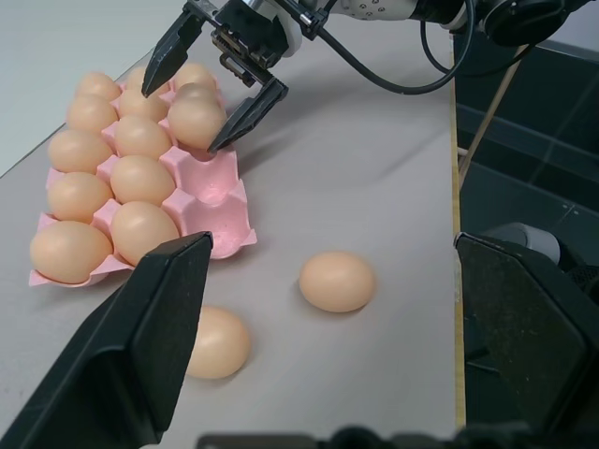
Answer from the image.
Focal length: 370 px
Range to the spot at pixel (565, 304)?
Depth: 0.065 m.
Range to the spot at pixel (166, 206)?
Depth: 0.249 m.
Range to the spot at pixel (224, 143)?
Depth: 0.283 m.
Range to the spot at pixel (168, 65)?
Depth: 0.282 m.
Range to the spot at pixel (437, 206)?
Depth: 0.302 m.
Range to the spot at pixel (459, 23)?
Depth: 0.336 m.
